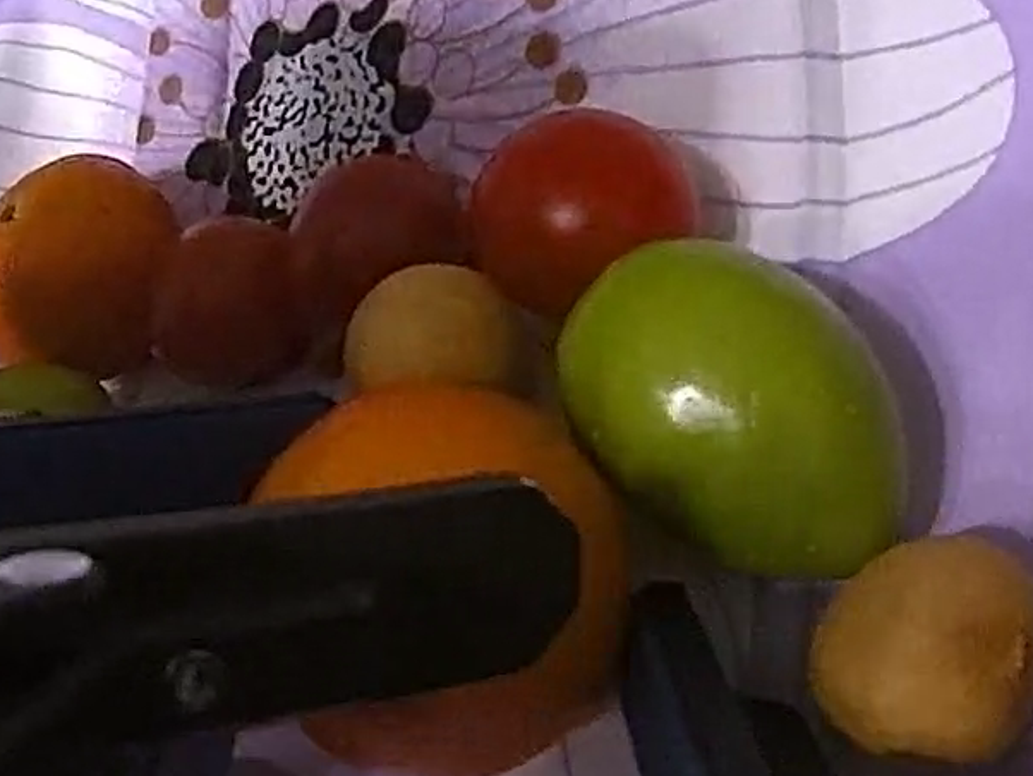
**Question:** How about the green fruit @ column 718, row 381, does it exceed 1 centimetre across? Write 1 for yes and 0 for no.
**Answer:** 1

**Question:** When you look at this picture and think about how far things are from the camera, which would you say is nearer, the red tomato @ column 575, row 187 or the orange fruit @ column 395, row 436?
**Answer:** The orange fruit

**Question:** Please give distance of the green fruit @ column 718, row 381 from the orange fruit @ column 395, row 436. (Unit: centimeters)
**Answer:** About 3.5 centimetres

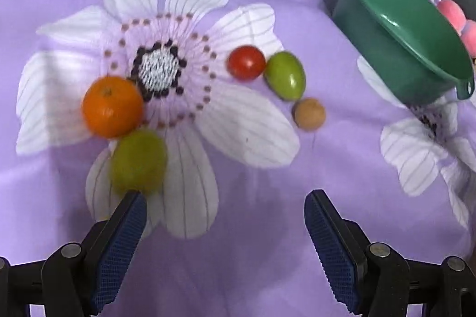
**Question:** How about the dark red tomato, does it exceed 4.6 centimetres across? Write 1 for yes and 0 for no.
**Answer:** 0

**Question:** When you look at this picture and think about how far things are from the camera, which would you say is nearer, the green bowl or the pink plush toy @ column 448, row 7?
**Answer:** The green bowl

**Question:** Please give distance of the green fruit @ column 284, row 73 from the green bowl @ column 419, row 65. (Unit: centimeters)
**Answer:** About 13.5 centimetres

